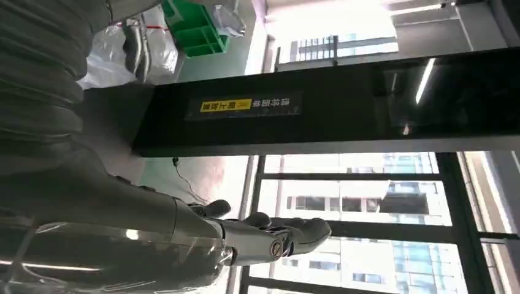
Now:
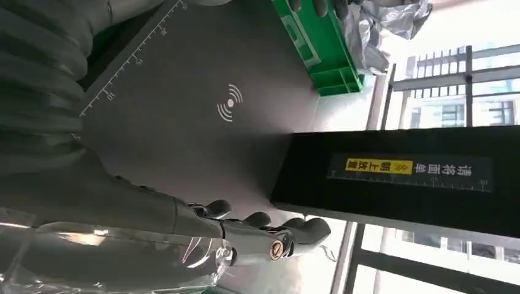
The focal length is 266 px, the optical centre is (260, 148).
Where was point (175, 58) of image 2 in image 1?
out of view
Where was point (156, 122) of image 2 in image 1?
out of view
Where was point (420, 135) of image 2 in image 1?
[257, 79]
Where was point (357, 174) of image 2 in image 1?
[209, 114]
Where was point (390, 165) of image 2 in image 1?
[235, 104]
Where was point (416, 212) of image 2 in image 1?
[251, 136]
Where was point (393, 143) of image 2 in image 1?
[236, 87]
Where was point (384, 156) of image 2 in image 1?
[230, 97]
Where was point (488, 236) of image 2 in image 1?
[295, 145]
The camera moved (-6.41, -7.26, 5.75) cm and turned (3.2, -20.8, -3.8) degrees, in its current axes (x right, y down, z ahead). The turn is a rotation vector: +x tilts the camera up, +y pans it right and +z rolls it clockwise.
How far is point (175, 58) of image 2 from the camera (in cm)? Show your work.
Match in image 1: out of view, so can't triangulate
Depth ≈ 28.1 cm
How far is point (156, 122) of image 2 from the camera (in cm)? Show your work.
Match in image 1: out of view, so can't triangulate
Depth ≈ 26.7 cm
